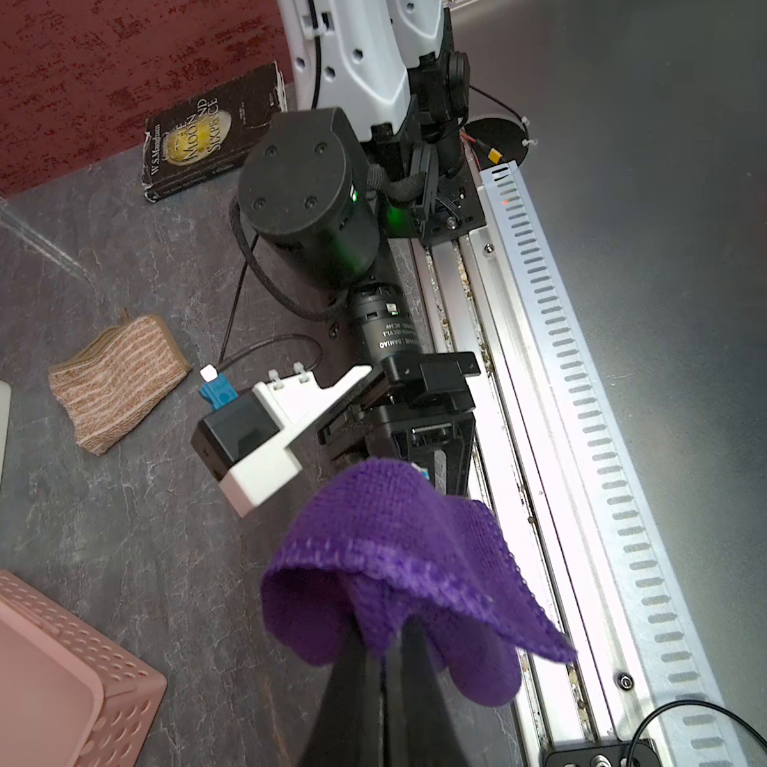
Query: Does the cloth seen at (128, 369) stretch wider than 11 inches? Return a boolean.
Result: false
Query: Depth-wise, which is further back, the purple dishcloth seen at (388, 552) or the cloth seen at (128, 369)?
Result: I'd go with the cloth.
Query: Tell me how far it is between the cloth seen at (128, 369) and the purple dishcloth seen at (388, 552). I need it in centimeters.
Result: Approximately 49.7 centimeters.
